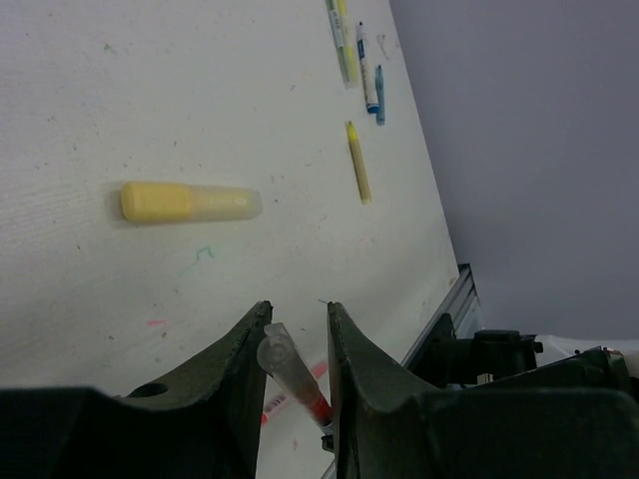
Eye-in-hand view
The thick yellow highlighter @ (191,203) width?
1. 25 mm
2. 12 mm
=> 1.
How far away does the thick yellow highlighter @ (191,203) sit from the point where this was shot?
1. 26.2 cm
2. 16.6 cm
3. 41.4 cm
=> 1.
